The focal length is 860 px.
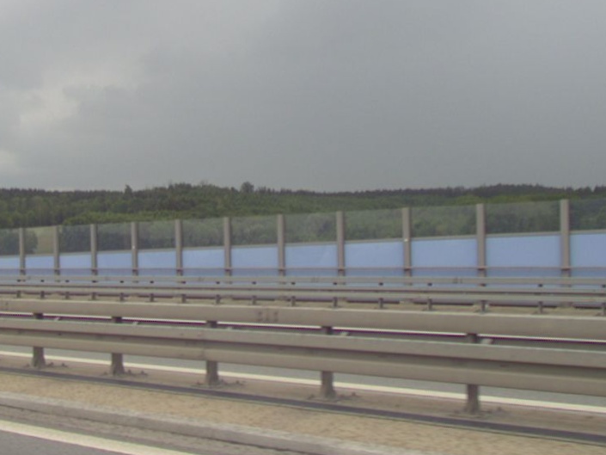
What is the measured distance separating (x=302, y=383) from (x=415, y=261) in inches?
595

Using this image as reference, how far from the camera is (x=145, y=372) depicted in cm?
933

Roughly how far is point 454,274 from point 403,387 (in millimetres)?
14248

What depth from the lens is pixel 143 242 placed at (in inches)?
1150

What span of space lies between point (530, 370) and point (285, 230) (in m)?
19.5

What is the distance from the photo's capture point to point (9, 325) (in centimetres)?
979

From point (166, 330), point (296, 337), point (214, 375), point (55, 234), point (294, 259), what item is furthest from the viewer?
point (55, 234)

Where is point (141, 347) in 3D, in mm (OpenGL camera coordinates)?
(-1645, -1193, -8607)

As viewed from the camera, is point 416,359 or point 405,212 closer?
point 416,359

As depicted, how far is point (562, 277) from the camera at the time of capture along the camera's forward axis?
2043 cm

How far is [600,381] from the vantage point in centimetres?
637

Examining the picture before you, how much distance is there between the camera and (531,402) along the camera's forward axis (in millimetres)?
7774

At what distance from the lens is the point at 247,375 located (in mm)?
9979

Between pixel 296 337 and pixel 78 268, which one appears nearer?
pixel 296 337

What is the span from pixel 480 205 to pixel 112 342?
15386 mm

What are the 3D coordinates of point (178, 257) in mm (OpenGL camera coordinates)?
(-4079, -952, -27877)

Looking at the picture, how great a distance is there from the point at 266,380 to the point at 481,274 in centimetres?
1456

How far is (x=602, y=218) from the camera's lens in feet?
69.1

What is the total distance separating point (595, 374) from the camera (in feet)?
21.0

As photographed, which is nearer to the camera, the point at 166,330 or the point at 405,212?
the point at 166,330

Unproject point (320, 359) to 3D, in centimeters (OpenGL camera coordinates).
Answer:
(14, -110, -751)

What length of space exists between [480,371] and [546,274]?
15671 millimetres

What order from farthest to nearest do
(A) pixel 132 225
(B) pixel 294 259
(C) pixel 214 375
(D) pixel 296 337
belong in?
(A) pixel 132 225 > (B) pixel 294 259 > (C) pixel 214 375 > (D) pixel 296 337
